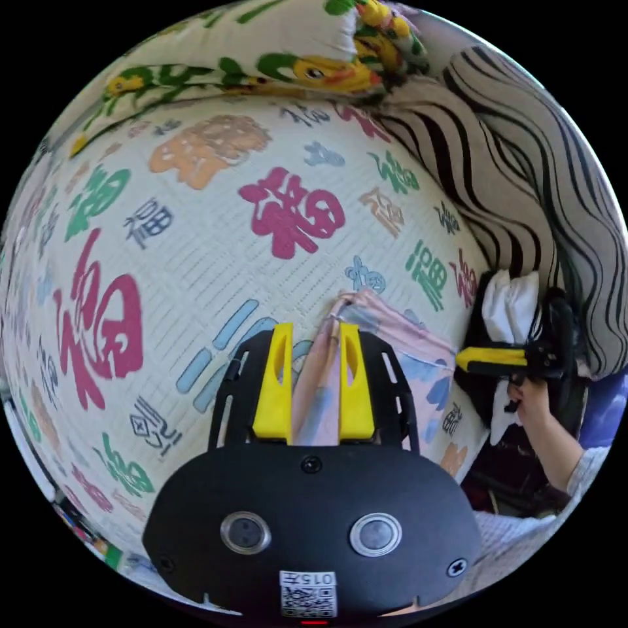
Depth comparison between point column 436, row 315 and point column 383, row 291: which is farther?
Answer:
point column 436, row 315
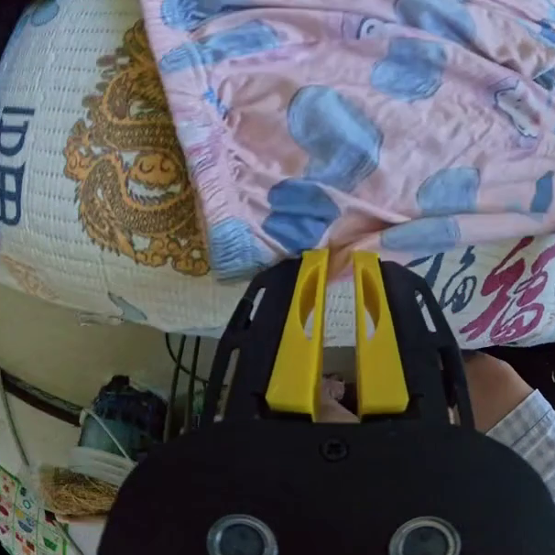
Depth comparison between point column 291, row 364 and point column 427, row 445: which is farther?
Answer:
point column 291, row 364
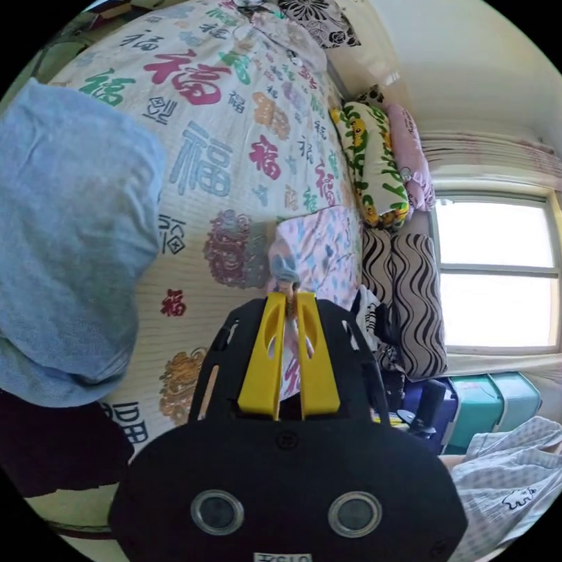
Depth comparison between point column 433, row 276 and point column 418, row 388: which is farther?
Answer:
point column 433, row 276
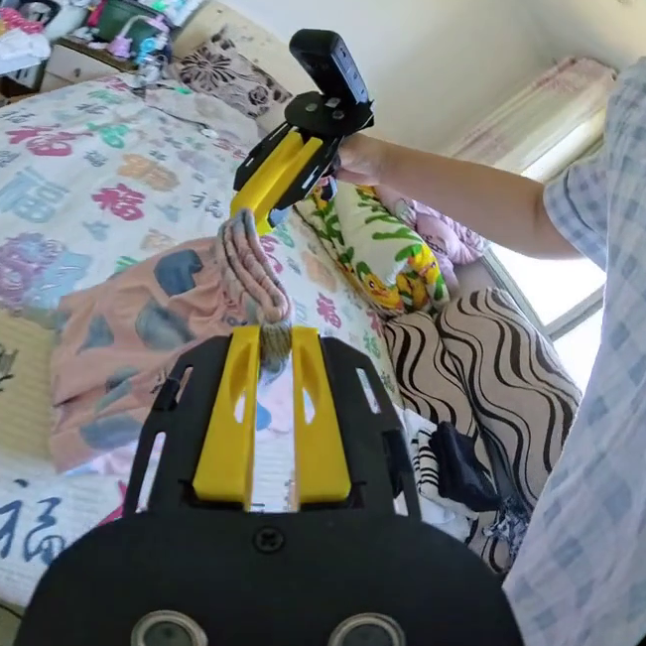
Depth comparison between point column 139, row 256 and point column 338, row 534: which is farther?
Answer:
point column 139, row 256
